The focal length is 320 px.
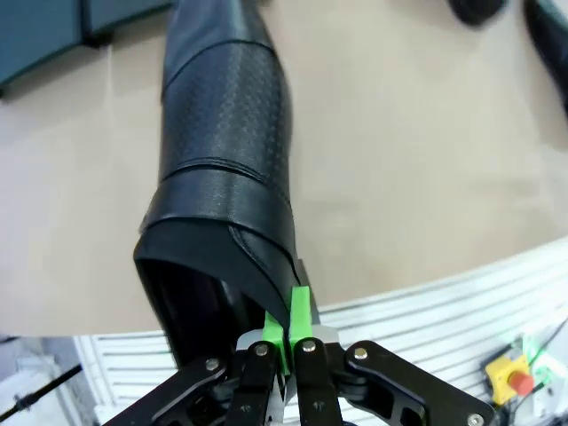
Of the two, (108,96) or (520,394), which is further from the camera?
(520,394)

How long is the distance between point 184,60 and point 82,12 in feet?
0.881

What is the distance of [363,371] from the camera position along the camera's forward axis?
96 millimetres

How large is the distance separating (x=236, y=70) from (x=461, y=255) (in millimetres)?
319

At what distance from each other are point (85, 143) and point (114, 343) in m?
0.352

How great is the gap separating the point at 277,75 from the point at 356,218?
208 millimetres

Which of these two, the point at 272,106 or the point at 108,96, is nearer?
the point at 272,106

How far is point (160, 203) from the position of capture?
124 millimetres

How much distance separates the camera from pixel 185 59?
0.501ft

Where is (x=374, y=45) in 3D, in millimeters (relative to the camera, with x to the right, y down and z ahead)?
(105, -205, 335)

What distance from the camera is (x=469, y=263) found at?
336mm

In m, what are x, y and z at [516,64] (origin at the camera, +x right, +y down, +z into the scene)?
(0.327, -0.218, 0.333)

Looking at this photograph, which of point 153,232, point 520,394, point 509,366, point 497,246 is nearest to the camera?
point 153,232

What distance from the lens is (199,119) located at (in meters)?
0.137

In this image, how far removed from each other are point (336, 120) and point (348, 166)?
0.171ft

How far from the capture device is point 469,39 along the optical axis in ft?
1.094

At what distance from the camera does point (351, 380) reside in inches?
3.90

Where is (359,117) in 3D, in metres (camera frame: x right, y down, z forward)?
(0.081, -0.110, 0.336)

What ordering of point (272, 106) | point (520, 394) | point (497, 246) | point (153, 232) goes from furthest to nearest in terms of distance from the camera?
point (520, 394) → point (497, 246) → point (272, 106) → point (153, 232)

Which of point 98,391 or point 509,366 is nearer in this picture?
point 509,366

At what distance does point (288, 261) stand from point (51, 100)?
420 mm

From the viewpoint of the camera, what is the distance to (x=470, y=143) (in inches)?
13.19

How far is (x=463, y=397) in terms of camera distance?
76 millimetres
